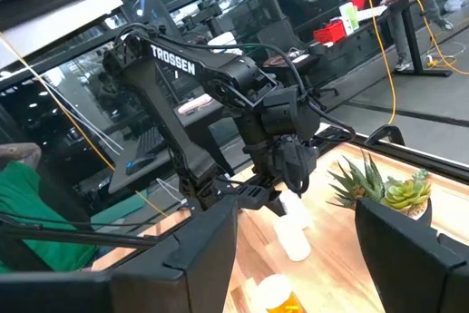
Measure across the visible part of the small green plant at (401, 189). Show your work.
Actual size ≈ 5.8 cm
Edge pixels: (385, 186), (429, 195)
Size in pixels = √((429 - 385)² + (195 - 186)²) = 45 px
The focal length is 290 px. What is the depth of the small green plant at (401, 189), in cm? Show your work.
Depth = focal length × actual size / size in pixels = 290 × 5.8 / 45 = 37.4 cm
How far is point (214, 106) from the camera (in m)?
1.153
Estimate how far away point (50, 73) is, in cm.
302.9
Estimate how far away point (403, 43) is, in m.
3.257
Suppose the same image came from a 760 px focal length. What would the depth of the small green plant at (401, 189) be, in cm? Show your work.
Depth = focal length × actual size / size in pixels = 760 × 5.8 / 45 = 98.0 cm
